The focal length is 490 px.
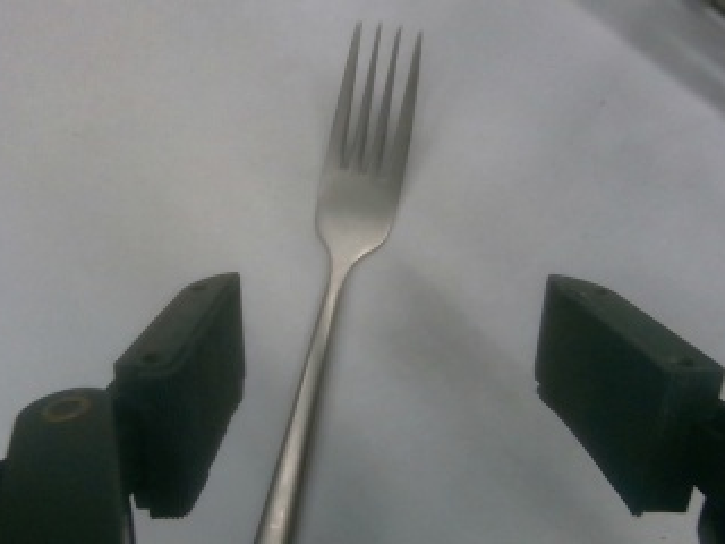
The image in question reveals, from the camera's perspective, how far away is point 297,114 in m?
0.15

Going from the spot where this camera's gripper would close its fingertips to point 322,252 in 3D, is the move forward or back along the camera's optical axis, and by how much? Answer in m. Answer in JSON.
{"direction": "forward", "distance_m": 0.037}

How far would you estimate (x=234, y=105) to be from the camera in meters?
0.15

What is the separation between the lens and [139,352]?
7.0cm

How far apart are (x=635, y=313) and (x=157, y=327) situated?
7.7cm

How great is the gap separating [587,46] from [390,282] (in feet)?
0.30

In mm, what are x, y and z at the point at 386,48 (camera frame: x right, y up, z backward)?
(7, 69, -153)

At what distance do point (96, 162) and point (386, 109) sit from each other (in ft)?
0.31

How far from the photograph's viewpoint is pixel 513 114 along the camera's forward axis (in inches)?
5.89

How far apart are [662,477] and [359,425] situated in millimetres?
89

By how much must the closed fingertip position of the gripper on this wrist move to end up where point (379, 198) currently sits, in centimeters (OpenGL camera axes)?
(0.0, 2.9, -3.6)

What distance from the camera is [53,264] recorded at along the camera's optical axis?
153 millimetres

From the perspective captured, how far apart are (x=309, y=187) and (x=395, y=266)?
0.04 m

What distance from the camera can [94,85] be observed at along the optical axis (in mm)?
156

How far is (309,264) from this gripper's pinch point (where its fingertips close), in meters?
0.04

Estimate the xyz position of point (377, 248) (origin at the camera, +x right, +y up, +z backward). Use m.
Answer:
(0.004, 0.007, -0.149)

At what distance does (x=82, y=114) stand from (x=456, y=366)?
14.2 cm

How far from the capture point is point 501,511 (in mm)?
143

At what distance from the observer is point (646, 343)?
2.89 inches

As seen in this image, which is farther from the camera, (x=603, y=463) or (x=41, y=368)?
(x=41, y=368)

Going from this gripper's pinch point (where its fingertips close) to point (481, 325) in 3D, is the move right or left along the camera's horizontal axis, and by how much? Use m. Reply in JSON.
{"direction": "right", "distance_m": 0.030}

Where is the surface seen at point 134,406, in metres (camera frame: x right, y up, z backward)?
(-0.031, -0.018, -0.065)

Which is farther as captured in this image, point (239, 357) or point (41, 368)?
point (41, 368)

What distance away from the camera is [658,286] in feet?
0.47

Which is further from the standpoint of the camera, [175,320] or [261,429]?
[261,429]
